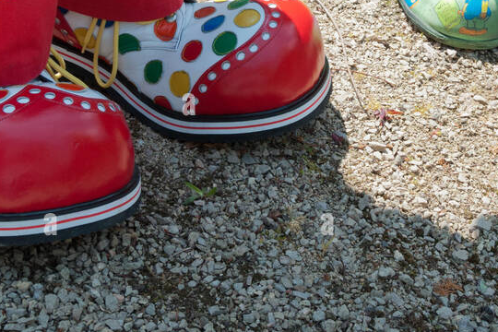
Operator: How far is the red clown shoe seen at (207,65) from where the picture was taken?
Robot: approx. 1040 millimetres
